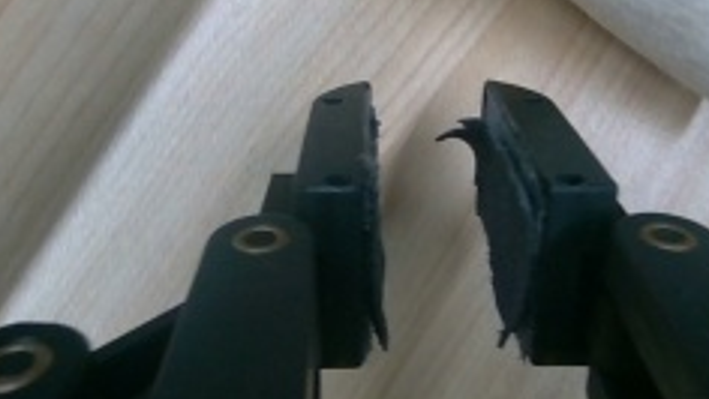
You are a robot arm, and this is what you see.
proximity winner the spot at (665, 163) vs the spot at (280, 373):
spot at (280, 373)
depth excess of the spot at (43, 214) over the spot at (566, 247) (m):
0.04
3D dist the spot at (566, 247) to the spot at (43, 214) (m):
0.09
the spot at (142, 172) depth value (m):
0.12
Euclidean the spot at (665, 163)–the spot at (85, 196) (m):
0.11
camera depth of the spot at (85, 196) (m):
0.12
the spot at (1, 187) camera depth (m):
0.12
